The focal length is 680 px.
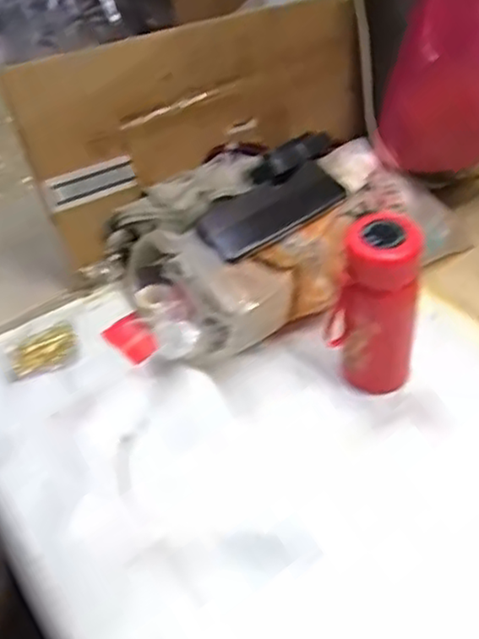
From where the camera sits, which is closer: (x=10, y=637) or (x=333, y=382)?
(x=333, y=382)

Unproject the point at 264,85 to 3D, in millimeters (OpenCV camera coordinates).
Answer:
(31, -282, 804)

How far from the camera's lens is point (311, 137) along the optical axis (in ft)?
2.660

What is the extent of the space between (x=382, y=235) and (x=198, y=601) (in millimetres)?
335

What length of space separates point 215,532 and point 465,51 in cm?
53.4

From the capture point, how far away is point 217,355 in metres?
0.687

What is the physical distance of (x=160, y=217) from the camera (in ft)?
2.483

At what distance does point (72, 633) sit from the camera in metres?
0.545

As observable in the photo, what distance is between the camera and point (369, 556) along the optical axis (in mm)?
628

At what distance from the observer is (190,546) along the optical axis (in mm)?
585

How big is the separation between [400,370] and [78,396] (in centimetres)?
32.7

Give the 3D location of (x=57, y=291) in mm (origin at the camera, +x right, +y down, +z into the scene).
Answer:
(-217, -35, 827)

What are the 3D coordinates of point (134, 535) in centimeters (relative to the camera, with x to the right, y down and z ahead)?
(-8.8, 18.3, 59.1)

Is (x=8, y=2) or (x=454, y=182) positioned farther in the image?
(x=8, y=2)

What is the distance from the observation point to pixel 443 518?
63.4 centimetres

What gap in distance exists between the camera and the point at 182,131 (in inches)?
31.46

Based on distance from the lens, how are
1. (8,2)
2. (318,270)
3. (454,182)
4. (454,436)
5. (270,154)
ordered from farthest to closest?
(8,2) → (454,182) → (270,154) → (318,270) → (454,436)

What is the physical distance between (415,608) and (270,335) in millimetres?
297

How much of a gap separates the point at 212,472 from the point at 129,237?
0.976 feet

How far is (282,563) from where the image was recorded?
22.44 inches

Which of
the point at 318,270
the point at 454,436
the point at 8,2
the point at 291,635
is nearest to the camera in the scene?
the point at 291,635

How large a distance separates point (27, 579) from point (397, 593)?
1.049ft

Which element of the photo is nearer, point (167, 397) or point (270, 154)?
point (167, 397)
